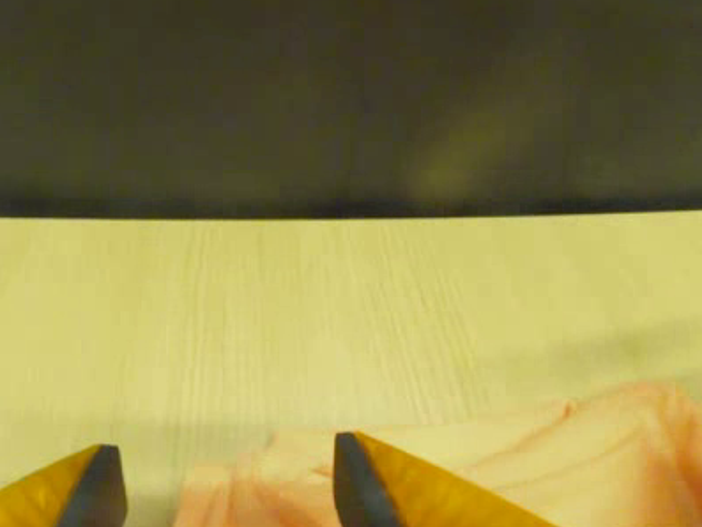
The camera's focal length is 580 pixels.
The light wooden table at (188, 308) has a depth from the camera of 32 centimeters.
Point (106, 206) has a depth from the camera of 35 centimeters.
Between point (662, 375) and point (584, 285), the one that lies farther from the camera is point (584, 285).
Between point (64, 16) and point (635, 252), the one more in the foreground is point (64, 16).
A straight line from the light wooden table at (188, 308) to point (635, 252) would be 33 centimeters long.
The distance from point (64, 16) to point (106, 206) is 15 centimeters.
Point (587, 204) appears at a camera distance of 42 centimeters.
